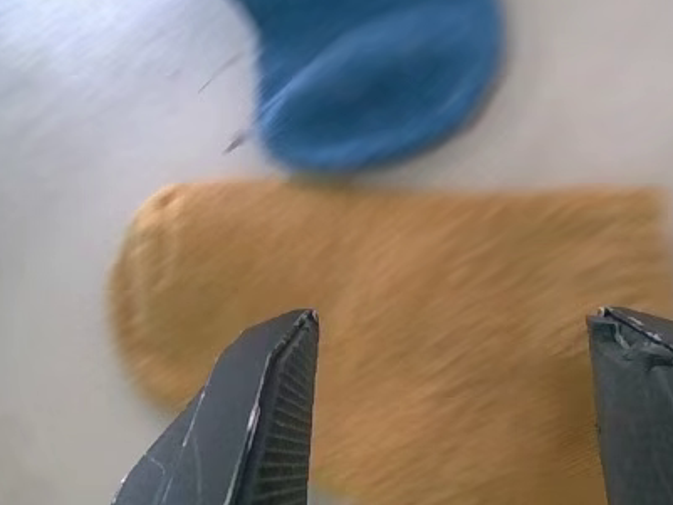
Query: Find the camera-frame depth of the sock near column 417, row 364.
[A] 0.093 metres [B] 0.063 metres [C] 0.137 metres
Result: C
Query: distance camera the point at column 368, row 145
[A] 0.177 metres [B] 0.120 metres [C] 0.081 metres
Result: A
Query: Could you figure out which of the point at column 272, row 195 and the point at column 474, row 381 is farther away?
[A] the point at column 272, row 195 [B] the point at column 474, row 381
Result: A
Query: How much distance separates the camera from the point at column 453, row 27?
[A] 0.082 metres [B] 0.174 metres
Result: B
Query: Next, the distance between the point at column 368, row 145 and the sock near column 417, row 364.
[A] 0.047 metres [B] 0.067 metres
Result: B
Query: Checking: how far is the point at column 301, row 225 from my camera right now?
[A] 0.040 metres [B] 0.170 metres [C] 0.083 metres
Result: B
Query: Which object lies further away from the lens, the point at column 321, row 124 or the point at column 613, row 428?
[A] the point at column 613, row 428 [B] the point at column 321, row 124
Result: B
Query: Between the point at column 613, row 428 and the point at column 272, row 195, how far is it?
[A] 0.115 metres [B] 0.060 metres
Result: A
